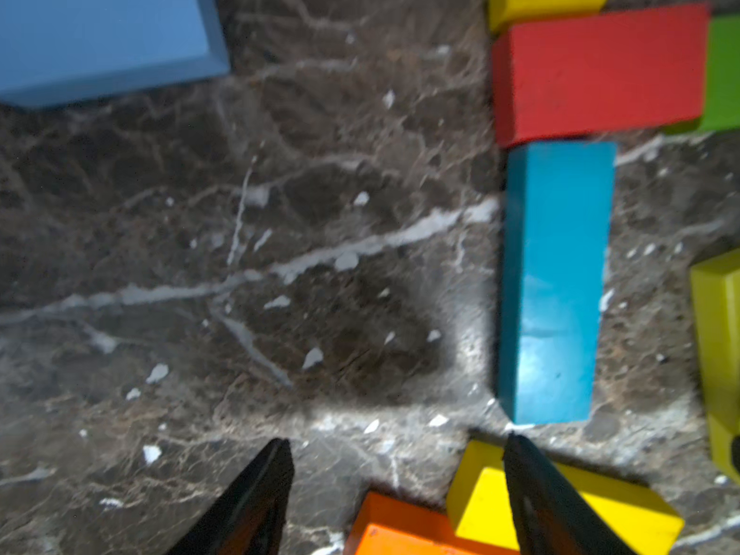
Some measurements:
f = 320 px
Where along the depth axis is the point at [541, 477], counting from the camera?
73 millimeters
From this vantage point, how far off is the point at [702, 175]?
106 millimeters
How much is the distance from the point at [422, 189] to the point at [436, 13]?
50 millimeters
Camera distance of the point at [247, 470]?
82 millimeters
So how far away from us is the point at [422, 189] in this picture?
108 millimeters
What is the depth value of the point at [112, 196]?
108 millimeters
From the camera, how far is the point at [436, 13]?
97 millimeters
